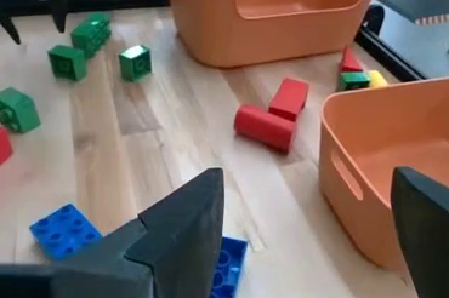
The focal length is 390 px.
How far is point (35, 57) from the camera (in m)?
0.477
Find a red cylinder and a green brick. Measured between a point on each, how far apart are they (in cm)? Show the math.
Red cylinder: pixel (260, 125), depth ≈ 39.1 cm
Green brick: pixel (12, 103), depth ≈ 35.7 cm
Difference across the image ≈ 22.7 cm
Depth difference = 39.1 − 35.7 = 3.4 cm
Total distance = √(difference across the image² + depth difference²) = √(22.7² + 3.4²) = 23.0 cm
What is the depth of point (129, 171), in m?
0.354
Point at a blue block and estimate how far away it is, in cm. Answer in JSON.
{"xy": [63, 231], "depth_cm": 27.7}
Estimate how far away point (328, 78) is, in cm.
51.6
